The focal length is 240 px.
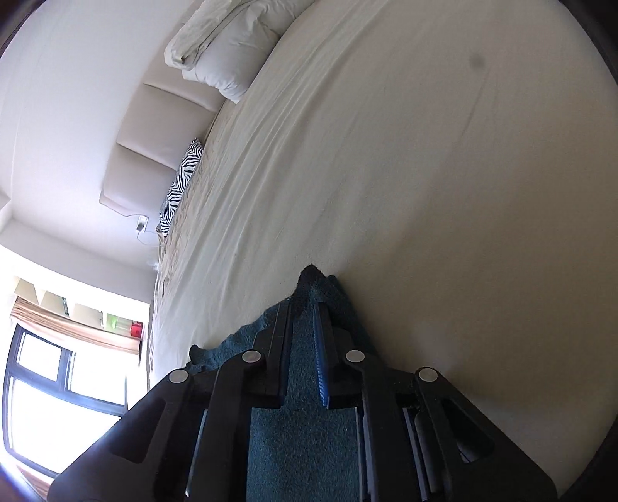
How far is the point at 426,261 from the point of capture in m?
0.10

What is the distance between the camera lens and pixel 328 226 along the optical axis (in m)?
0.17

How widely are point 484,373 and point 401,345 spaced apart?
4.4 cm

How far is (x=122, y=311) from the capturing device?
171.3 cm

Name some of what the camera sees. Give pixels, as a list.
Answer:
- window (57, 386)
- sweater (301, 444)

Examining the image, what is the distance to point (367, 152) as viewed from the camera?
154 millimetres

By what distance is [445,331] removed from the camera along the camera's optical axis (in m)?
0.09

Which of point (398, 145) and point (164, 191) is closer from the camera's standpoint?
point (398, 145)

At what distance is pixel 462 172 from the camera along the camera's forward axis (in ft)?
0.31

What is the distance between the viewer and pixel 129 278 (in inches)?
70.26

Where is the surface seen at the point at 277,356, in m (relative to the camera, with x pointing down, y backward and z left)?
(0.042, -0.084, 0.010)

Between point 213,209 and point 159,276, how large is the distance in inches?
33.81

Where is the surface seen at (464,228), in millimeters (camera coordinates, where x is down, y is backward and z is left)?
(-9, -90, -73)

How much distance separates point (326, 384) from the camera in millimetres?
72

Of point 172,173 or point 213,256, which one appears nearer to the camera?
point 213,256

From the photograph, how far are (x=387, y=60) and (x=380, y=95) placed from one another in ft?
0.17

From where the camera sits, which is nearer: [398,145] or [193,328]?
[398,145]

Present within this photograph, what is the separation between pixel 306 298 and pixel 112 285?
7.378 ft
